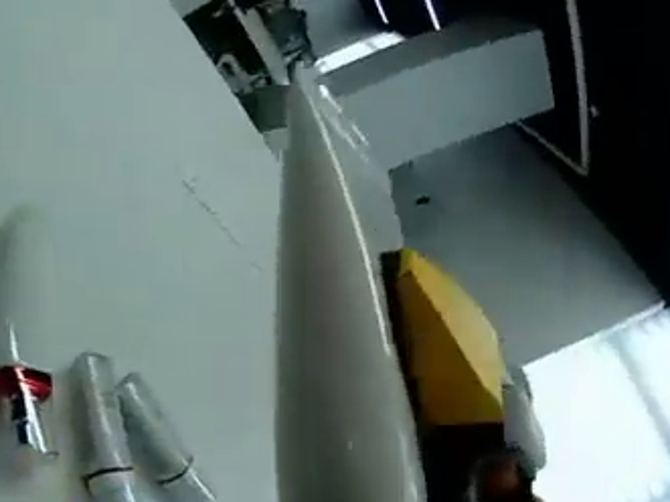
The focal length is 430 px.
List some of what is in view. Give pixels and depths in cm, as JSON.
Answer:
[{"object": "long white pointed tube", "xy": [337, 444], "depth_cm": 7.1}]

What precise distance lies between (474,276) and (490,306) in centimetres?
28.4

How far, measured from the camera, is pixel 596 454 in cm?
191.4

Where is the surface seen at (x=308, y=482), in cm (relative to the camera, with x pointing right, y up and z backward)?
(-0.6, -4.2, -7.0)

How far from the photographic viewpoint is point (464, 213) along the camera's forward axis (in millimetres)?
3382

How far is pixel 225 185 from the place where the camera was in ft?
2.481

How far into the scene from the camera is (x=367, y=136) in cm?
302.3

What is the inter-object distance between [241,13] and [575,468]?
10.502 feet

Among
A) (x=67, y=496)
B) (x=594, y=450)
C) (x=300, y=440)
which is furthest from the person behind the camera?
(x=594, y=450)

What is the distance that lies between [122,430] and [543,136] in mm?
4078

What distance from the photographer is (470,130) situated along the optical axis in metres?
3.084

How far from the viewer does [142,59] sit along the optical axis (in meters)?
0.614

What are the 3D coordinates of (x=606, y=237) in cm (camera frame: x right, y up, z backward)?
(203.7, 19.6, -280.2)

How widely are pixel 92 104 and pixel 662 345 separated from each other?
3.034 m

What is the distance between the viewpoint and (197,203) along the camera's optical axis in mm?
605

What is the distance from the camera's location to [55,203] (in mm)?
315

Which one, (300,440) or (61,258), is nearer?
(300,440)
